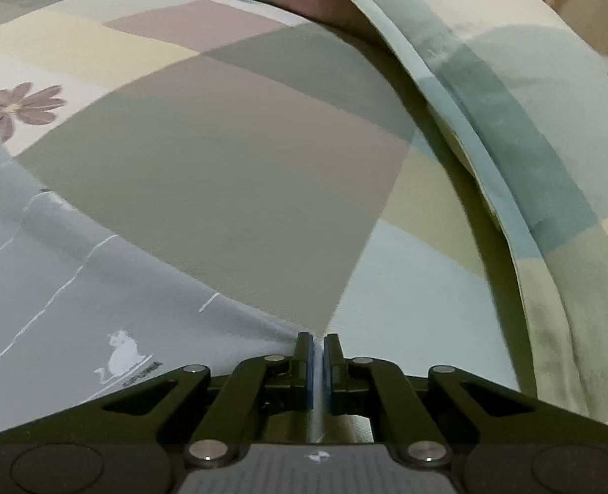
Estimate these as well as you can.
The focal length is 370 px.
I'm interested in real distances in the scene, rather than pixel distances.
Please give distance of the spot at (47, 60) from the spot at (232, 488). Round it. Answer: around 42 centimetres
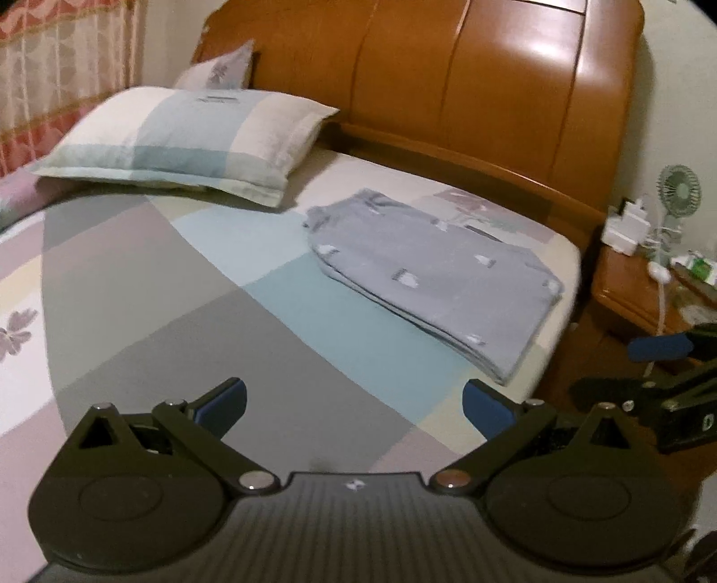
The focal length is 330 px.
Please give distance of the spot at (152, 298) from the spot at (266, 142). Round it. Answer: around 34 centimetres
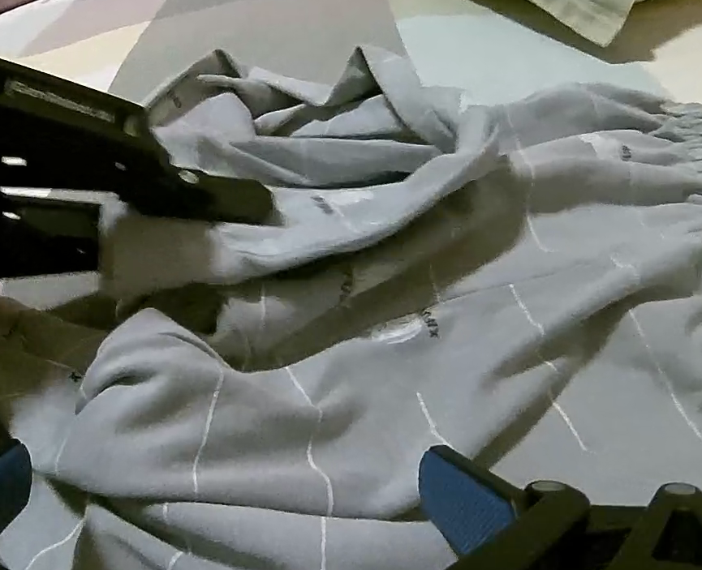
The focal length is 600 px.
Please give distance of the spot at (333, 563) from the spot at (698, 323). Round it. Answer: around 16 centimetres
